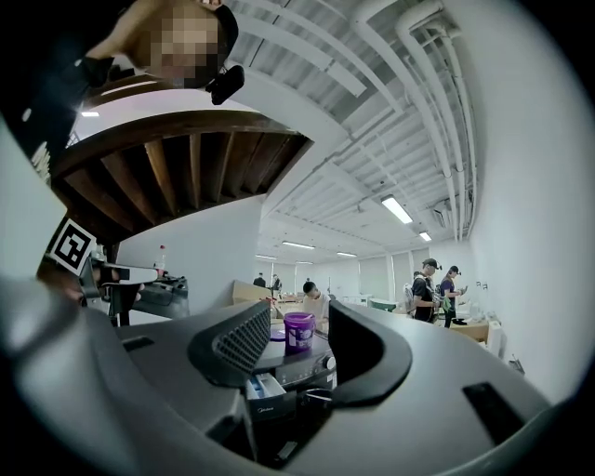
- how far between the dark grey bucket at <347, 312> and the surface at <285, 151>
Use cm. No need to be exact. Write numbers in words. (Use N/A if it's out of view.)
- N/A
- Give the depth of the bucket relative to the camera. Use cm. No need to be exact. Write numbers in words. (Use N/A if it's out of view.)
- Fifty-eight centimetres
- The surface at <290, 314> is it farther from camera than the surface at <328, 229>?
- No
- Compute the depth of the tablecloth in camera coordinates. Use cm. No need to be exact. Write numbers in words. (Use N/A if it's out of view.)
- N/A
